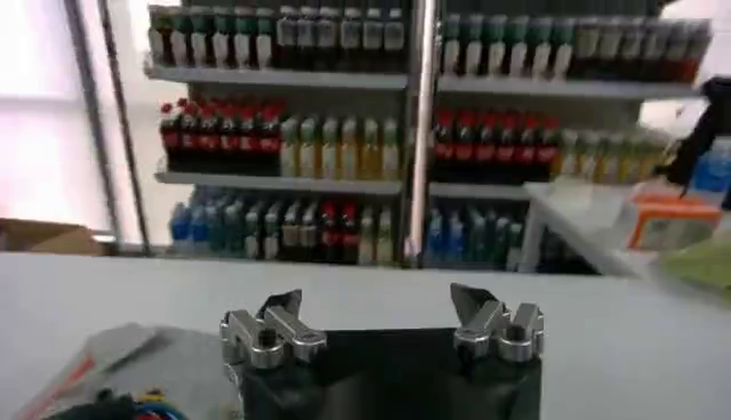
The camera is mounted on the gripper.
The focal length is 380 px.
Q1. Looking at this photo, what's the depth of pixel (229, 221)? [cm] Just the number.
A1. 127.6

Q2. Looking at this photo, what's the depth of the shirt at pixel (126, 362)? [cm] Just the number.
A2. 40.9

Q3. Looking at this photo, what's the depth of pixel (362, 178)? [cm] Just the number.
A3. 121.9

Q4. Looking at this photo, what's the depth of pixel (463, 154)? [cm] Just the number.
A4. 117.2

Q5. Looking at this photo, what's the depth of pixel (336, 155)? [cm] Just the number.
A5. 120.1

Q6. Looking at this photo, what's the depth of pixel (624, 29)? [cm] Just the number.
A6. 107.7

